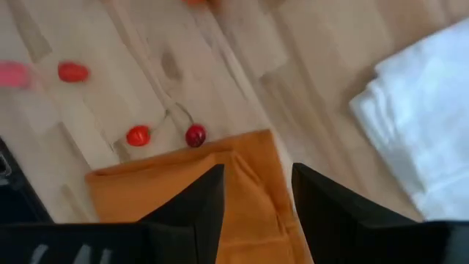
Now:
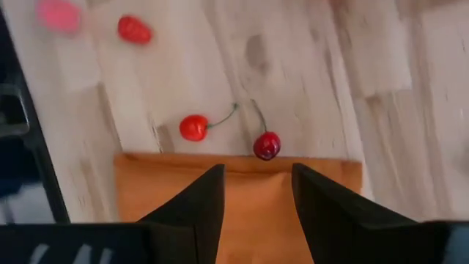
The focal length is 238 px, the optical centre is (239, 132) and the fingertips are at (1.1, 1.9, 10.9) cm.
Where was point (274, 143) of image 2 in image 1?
[201, 132]
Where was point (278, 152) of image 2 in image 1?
[205, 138]
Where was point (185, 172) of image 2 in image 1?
[141, 173]
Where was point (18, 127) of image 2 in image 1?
[3, 176]
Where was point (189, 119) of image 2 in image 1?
[132, 130]
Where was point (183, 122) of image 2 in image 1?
[128, 134]
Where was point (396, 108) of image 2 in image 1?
[283, 79]
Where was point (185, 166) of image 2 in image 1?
[142, 168]
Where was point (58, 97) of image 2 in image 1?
[29, 141]
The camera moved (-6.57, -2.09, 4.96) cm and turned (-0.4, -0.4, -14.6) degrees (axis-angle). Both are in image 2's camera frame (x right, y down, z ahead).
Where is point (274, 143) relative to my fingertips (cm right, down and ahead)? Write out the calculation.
Same point in image 1: (201, 132)
Lens distortion: small
With the camera's turn undone = (201, 132) rotated by (0.4, 0.4, 14.6) degrees = (204, 121)
Shift in x = 204 - 274 = -70 px
Pixels from centre = 204 - 239 = -35 px
Depth = (focal length · move right - pixels from centre · move ahead) / shift = (238 · (-6.57) - (-35) · 4.96) / (-70) = (-1563.66 - (-173.6)) / (-70) = -1390.06 / (-70) = 19.9 cm
Right of the camera = (x - centre x) · depth / focal length = (274 - 239) · 19.9 / 238 = 2.9 cm
Down from the camera = (y - centre y) · depth / focal length = (143 - 132) · 19.9 / 238 = 0.9 cm
From the fingertips = (right, down, depth) - fingertips = (2.9, 0.9, 19.9) - (1.1, 1.9, 10.9) = (1.8, -1.0, 9.0) cm
Between the fingers? no
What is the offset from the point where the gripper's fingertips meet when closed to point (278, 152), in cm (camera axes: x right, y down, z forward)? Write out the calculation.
Same point in image 1: (205, 138)
Lens distortion: small
With the camera's turn undone = (205, 138) rotated by (0.4, 0.4, 14.6) degrees = (206, 128)
Shift in x = 206 - 278 = -72 px
Pixels from centre = 206 - 239 = -33 px
Depth = (focal length · move right - pixels from centre · move ahead) / shift = (238 · (-6.57) - (-33) · 4.96) / (-72) = (-1563.66 - (-163.68)) / (-72) = -1399.98 / (-72) = 19.4 cm
Right of the camera = (x - centre x) · depth / focal length = (278 - 239) · 19.4 / 238 = 3.2 cm
Down from the camera = (y - centre y) · depth / focal length = (152 - 132) · 19.4 / 238 = 1.6 cm
From the fingertips = (right, down, depth) - fingertips = (3.2, 1.6, 19.4) - (1.1, 1.9, 10.9) = (2.1, -0.3, 8.5) cm
Between the fingers? no
